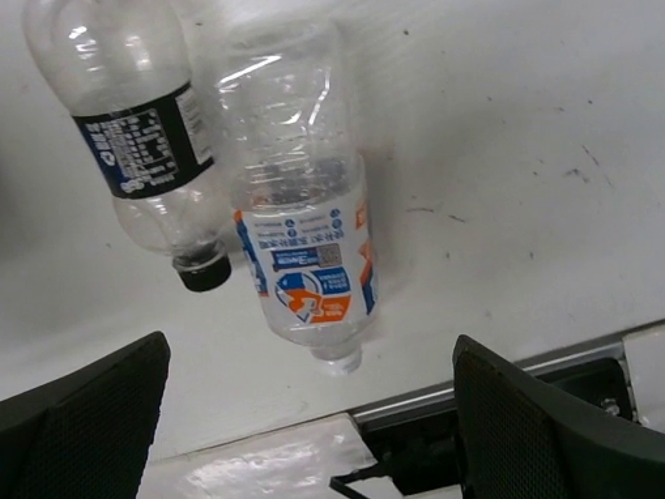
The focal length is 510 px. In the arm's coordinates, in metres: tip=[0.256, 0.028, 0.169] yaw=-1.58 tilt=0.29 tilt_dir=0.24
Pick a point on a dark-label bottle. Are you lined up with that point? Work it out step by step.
Dark-label bottle: pixel (141, 136)
Going straight down, the gripper lands at: (334, 199)
Gap right in the image ~ -0.085 m
Gap up in the image ~ 0.026 m
Image right, in the arm's axes = (cos(yaw), sin(yaw)) = (cos(-1.58), sin(-1.58)) = (-0.009, -1.000)
Image up, in the arm's axes = (-sin(yaw), cos(yaw)) = (1.000, -0.009)
Move = gap right * image right + gap up * image up = -0.085 * (-0.009, -1.000) + 0.026 * (1.000, -0.009) = (0.027, 0.085) m
Goal = tip + move = (0.256, 0.028) + (0.027, 0.085) = (0.283, 0.113) m
Length of the move = sqrt(0.027**2 + 0.085**2) = 0.089 m
Lined up (within 0.02 m)? 0.089 >= 0.02, so no
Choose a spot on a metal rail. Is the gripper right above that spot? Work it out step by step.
Metal rail: pixel (554, 361)
Going straight down, the gripper lands at: (334, 199)
Gap right in the image ~ 0.153 m
Gap up in the image ~ -0.151 m
Image right, in the arm's axes = (cos(yaw), sin(yaw)) = (cos(-1.58), sin(-1.58)) = (-0.009, -1.000)
Image up, in the arm's axes = (-sin(yaw), cos(yaw)) = (1.000, -0.009)
Move = gap right * image right + gap up * image up = 0.153 * (-0.009, -1.000) + (-0.151) * (1.000, -0.009) = (-0.152, -0.152) m
Goal = tip + move = (0.256, 0.028) + (-0.152, -0.152) = (0.104, -0.124) m
Length of the move = sqrt((-0.152)**2 + (-0.152)**2) = 0.215 m
Lined up (within 0.02 m)? 0.215 >= 0.02, so no
